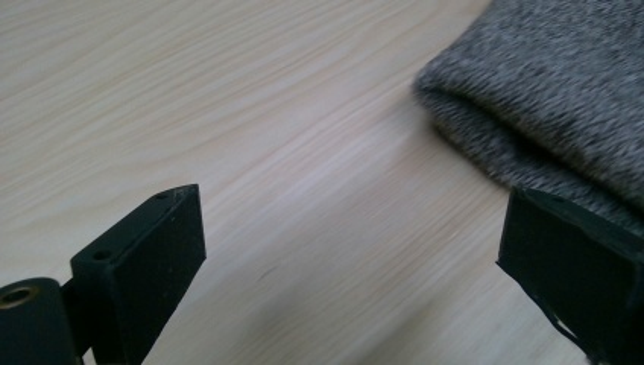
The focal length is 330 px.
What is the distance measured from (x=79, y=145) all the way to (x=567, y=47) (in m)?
0.236

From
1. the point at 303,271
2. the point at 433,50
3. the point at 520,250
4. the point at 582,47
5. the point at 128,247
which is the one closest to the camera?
the point at 128,247

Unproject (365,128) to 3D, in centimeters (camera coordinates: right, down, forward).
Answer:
(2.2, -2.6, 16.4)

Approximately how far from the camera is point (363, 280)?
4.98 inches

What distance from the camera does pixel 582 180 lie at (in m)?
0.131

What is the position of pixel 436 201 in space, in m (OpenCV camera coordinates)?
(0.051, 0.009, 0.143)

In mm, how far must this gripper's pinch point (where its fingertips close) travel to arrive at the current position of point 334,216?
29

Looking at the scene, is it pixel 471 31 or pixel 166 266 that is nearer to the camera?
pixel 166 266

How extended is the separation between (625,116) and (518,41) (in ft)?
0.174

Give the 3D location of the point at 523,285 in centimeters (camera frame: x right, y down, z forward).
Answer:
(5.3, 2.7, 8.5)

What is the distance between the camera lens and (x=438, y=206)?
0.142 meters

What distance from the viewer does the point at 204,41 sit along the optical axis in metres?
0.198

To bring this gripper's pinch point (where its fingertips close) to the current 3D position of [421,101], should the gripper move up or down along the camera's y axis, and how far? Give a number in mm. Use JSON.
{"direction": "up", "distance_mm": 45}

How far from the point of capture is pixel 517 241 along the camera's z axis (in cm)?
8.6

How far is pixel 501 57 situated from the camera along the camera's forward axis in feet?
0.471

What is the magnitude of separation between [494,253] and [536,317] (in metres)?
0.026

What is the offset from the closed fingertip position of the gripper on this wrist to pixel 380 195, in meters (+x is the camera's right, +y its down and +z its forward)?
(0.016, -0.001, 0.032)

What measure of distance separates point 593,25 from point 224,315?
21.6cm

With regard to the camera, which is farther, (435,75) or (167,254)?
(435,75)

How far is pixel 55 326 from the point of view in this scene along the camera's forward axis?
0.164 feet

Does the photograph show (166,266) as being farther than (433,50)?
No

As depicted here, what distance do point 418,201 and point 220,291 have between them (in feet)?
0.292

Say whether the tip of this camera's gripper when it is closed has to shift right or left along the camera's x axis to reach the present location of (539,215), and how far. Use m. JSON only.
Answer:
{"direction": "right", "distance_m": 0.042}

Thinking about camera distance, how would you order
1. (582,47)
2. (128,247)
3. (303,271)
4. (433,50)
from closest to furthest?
(128,247) → (303,271) → (582,47) → (433,50)

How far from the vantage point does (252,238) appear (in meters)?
0.136

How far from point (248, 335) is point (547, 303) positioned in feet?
0.306

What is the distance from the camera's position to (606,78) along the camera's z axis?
0.139 metres
